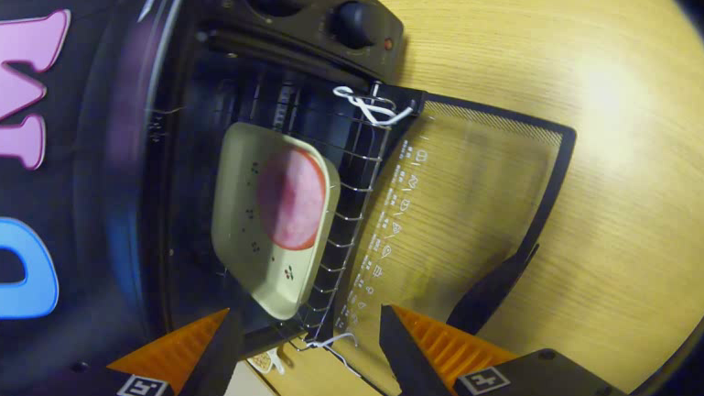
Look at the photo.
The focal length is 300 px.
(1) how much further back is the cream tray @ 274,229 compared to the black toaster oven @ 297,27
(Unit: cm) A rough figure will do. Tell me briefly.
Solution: My estimate is 9 centimeters.
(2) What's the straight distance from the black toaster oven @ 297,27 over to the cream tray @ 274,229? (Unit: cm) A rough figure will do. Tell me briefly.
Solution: Around 16 centimeters, point to point.
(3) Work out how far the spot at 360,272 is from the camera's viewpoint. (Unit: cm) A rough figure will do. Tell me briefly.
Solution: I'd estimate 28 centimeters.
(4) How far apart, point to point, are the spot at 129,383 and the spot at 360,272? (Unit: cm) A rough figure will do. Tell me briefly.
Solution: 24 centimeters or so.
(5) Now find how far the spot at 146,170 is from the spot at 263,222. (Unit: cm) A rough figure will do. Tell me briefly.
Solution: Just about 13 centimeters.
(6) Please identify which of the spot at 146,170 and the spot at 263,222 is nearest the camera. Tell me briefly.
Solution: The spot at 146,170 is nearer.
